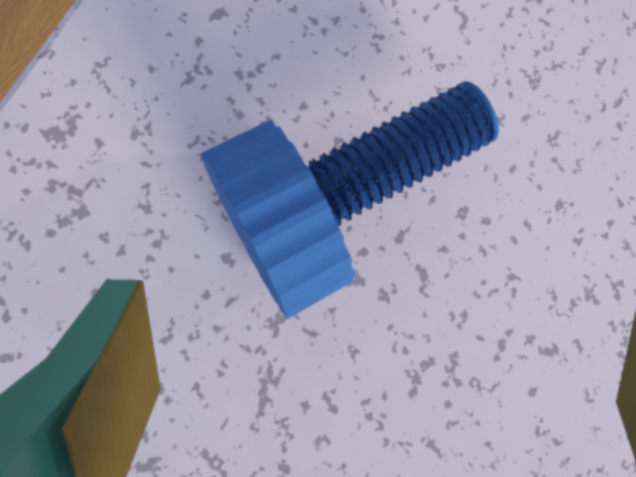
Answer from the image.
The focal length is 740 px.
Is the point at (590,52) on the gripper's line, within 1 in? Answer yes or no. no
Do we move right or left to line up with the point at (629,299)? right
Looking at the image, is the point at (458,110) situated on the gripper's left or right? right
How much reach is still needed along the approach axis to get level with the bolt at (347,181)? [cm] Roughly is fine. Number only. 4
